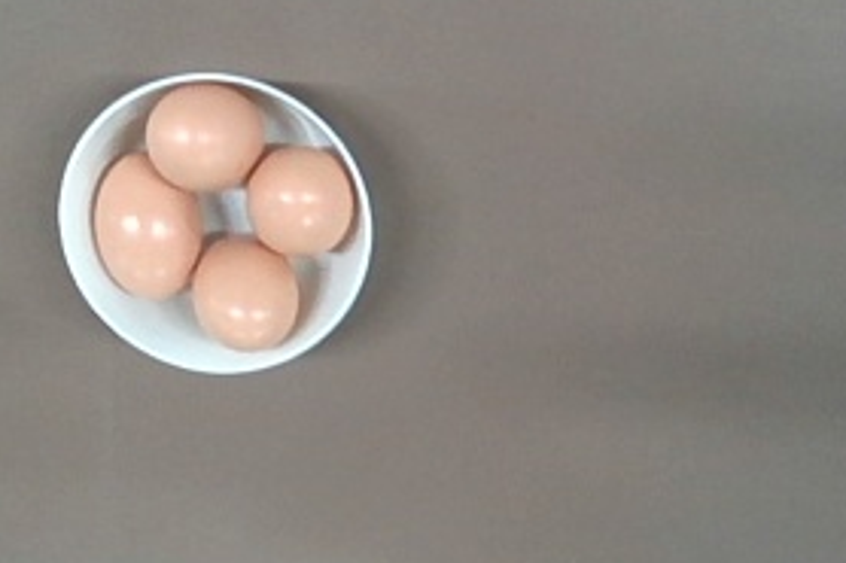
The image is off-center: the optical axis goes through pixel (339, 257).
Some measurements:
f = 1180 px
- Estimate the offset from the camera to the orange-brown egg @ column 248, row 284 in millimeters, expressed along x right, y up, z backward.
= -35, -10, -452
